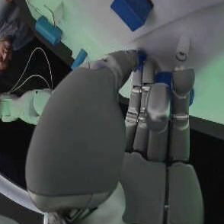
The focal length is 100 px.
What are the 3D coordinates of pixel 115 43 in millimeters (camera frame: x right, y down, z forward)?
(5, -70, 121)

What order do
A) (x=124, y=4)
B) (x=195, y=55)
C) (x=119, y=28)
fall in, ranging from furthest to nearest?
(x=119, y=28) → (x=195, y=55) → (x=124, y=4)

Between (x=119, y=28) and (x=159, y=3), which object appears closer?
(x=159, y=3)

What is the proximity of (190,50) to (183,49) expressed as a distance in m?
0.019

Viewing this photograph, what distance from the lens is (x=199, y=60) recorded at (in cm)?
6.6

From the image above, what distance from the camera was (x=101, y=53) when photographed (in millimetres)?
164

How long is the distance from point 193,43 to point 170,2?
0.118 ft

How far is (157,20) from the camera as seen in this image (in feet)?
0.186

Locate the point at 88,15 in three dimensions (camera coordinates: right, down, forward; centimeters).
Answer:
(-2.8, -9.1, 9.7)

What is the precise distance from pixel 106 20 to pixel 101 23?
1.1cm

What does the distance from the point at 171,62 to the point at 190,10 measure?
0.059m

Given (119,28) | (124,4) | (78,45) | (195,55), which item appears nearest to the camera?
(124,4)

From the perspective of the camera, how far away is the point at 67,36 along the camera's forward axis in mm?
186

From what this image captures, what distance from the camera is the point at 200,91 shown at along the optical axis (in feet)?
0.315

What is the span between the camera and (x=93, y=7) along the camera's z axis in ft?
0.275

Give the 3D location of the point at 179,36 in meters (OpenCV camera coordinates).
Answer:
(0.055, -0.046, 0.063)

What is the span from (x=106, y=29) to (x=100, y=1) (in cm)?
3.4

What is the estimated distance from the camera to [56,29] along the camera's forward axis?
170 millimetres

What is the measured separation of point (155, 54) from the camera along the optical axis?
0.322ft

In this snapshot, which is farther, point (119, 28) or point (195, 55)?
point (119, 28)

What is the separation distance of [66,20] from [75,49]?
0.089 m

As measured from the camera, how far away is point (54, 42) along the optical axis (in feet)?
0.611

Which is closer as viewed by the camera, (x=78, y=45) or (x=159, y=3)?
(x=159, y=3)
